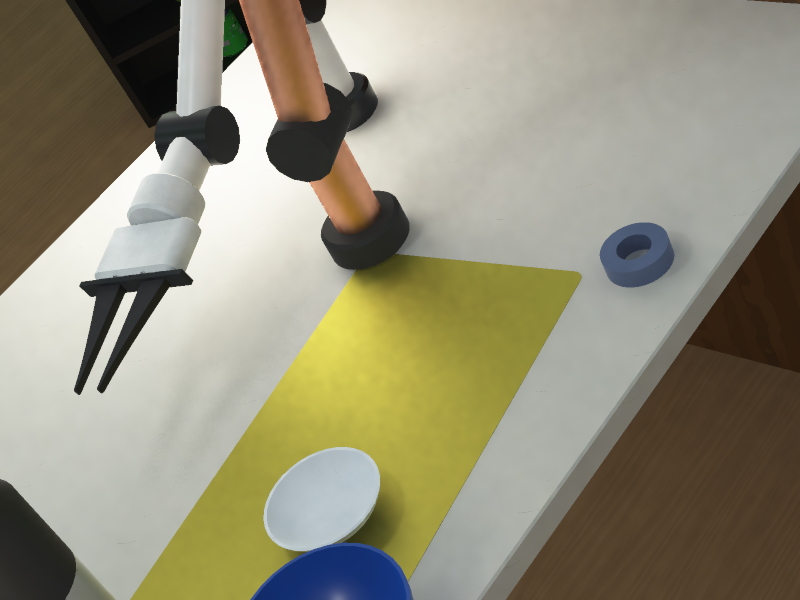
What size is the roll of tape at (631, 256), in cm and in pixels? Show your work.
Actual span: about 6.1 cm
Edges: (604, 267), (670, 242)
Span in the image = sqrt((670 - 604)^2 + (267 - 242)^2) = 71 px
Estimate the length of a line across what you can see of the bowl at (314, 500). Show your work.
Actual span: about 10.1 cm
Edges: (264, 514), (379, 483)
Span in the image = sqrt((379 - 264)^2 + (514 - 483)^2) = 119 px
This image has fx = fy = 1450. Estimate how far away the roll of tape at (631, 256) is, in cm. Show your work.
Depth = focal length * actual span / span in the image = 1450 * 6.1 / 71 = 124.6 cm
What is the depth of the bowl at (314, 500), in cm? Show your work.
Depth = focal length * actual span / span in the image = 1450 * 10.1 / 119 = 123.1 cm
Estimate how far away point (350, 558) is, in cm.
111.0
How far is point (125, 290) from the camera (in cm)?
133.7
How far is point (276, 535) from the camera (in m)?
1.194
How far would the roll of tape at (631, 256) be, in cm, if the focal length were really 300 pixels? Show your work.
Depth = focal length * actual span / span in the image = 300 * 6.1 / 71 = 25.8 cm
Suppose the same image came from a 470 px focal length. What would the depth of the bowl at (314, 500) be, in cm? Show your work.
Depth = focal length * actual span / span in the image = 470 * 10.1 / 119 = 39.9 cm
